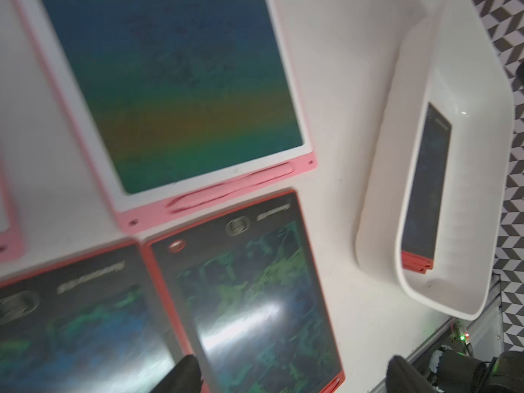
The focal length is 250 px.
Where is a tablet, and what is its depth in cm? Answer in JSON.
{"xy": [168, 71], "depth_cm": 18.9}
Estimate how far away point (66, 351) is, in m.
0.16
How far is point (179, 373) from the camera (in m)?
0.08
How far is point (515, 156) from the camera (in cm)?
53.3
